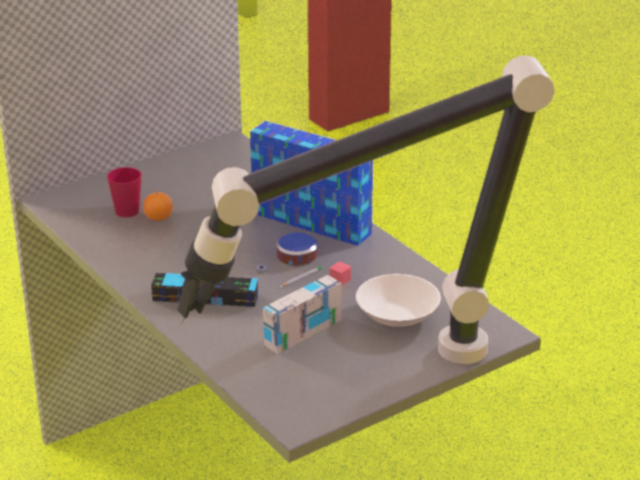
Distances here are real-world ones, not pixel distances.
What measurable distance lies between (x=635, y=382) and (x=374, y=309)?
1.221 metres

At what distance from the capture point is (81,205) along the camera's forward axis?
323.8 centimetres

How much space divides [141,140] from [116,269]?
48.3cm

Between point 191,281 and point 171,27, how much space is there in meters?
0.955

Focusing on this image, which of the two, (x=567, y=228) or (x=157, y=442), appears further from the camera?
(x=567, y=228)

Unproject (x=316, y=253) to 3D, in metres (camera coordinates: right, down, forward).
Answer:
(-0.007, 0.028, 3.030)

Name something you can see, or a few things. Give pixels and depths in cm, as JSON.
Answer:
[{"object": "can", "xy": [296, 249], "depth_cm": 300.5}, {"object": "bowl", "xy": [398, 299], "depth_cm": 289.7}]

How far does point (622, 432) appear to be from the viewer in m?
3.650

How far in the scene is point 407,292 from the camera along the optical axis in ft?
9.513

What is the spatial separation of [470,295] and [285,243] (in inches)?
20.50

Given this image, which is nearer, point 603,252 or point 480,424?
point 480,424

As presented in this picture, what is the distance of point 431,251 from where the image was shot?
4393 millimetres

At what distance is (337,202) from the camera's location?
3.057 metres

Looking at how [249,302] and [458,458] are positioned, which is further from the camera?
[458,458]

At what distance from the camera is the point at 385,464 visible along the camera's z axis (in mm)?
3550

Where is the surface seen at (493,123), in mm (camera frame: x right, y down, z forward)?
(606, -407, 5123)

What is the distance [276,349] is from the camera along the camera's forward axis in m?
2.747

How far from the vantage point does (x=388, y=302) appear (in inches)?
113.78
